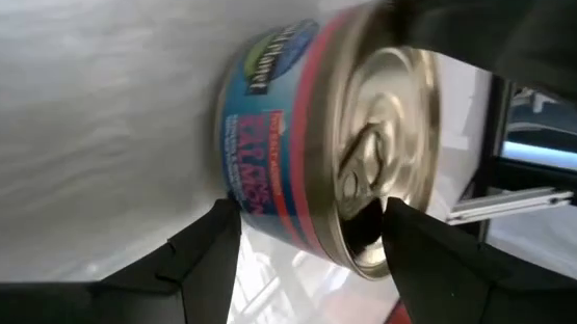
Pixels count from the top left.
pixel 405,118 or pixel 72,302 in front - pixel 72,302
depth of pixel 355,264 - 0.099m
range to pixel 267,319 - 0.160m
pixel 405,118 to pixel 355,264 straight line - 0.056m
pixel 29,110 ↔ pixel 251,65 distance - 0.059m
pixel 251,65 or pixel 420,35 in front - pixel 251,65
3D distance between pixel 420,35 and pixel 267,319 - 0.140m
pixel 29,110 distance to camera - 0.070m
